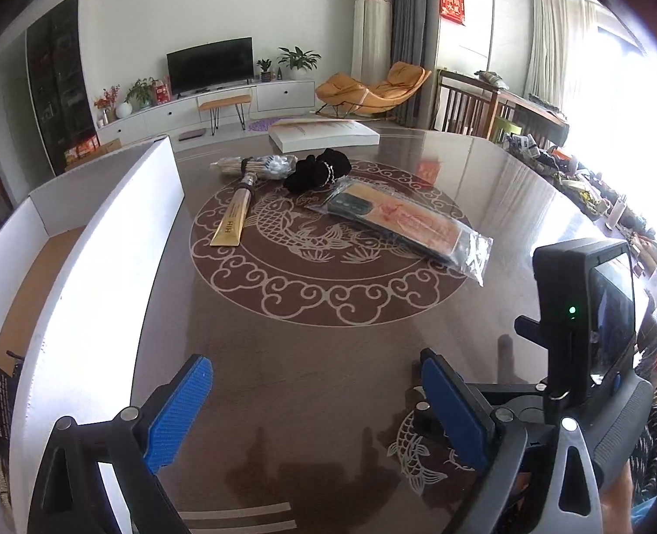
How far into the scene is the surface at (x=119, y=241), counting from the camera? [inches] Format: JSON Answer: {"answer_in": 6.9}
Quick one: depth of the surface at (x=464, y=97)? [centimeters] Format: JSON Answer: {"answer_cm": 175.5}
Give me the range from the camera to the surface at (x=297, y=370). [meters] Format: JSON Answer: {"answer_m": 0.185}
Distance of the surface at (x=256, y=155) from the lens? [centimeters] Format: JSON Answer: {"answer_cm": 45.9}
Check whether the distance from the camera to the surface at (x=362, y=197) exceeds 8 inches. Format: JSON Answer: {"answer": true}
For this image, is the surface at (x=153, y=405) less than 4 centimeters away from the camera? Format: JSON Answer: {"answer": false}
